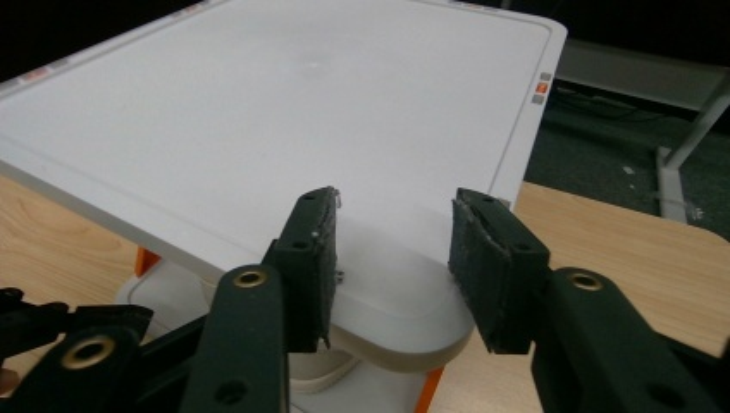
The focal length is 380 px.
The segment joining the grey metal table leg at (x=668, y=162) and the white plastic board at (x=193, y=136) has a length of 1660 millimeters.
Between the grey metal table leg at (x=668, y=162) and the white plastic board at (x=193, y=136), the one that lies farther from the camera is the grey metal table leg.
